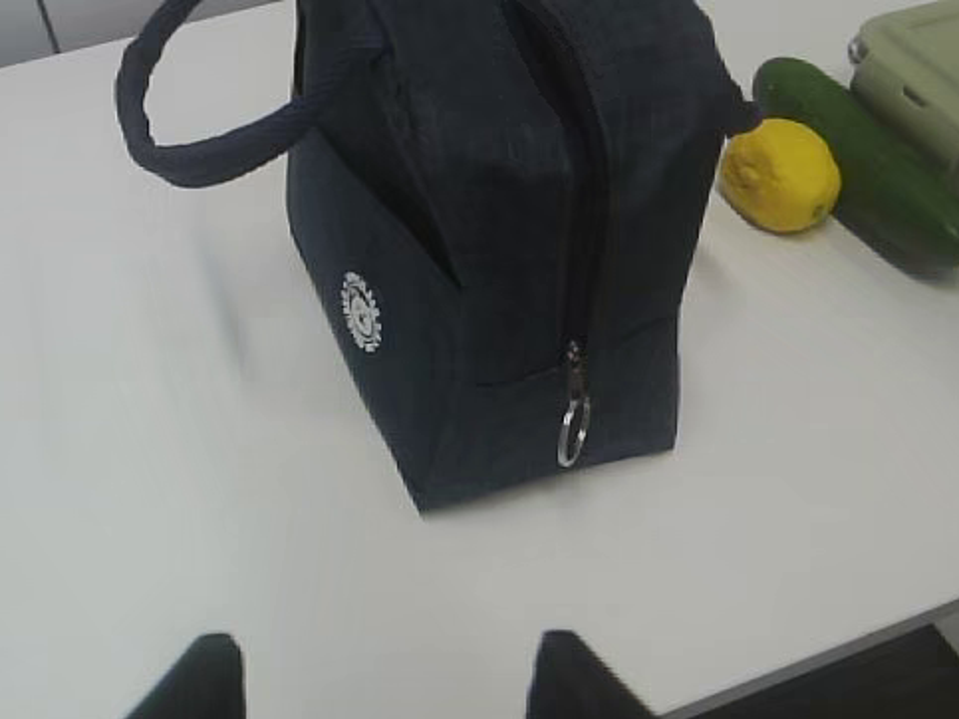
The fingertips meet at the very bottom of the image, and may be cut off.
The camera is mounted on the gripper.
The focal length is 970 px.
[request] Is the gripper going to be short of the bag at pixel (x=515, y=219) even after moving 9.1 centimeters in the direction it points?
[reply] yes
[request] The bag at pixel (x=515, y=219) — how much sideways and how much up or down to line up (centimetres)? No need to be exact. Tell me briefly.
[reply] Jog 4 centimeters right and 3 centimeters up.
